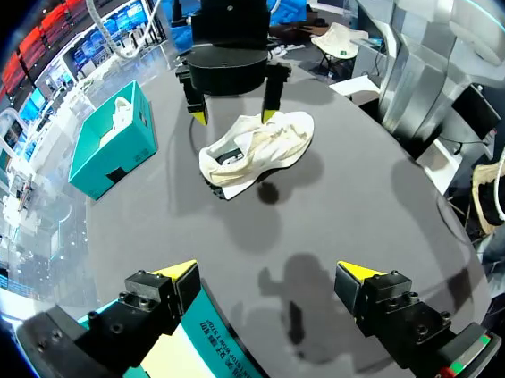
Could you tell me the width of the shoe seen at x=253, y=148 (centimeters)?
12.6 centimeters.
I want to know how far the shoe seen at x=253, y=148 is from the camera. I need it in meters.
0.345 meters.
